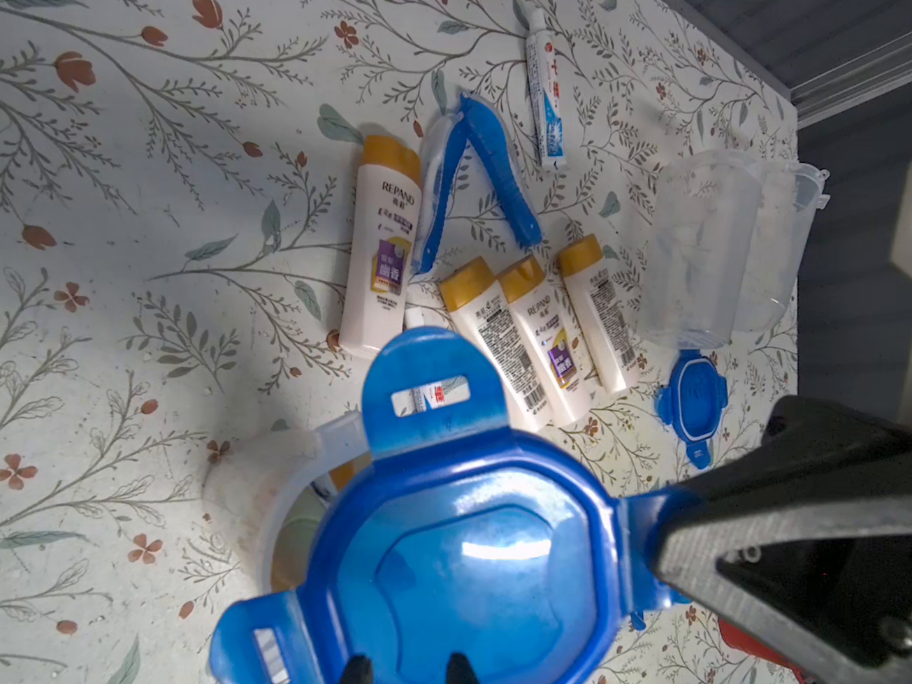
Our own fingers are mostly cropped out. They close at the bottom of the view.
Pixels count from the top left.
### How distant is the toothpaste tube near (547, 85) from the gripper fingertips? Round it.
0.39 metres

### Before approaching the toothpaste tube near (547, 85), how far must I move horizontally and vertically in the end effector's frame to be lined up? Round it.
right 0.11 metres and up 0.13 metres

